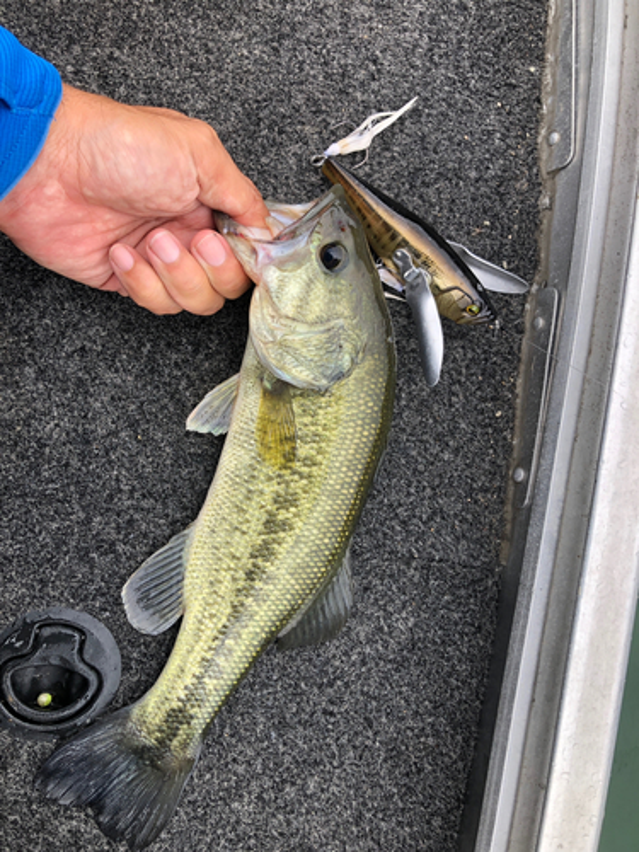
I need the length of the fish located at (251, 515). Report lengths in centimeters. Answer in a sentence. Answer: I'd guess 33.0 centimeters.
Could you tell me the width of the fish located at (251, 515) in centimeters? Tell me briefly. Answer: 7.5 centimeters
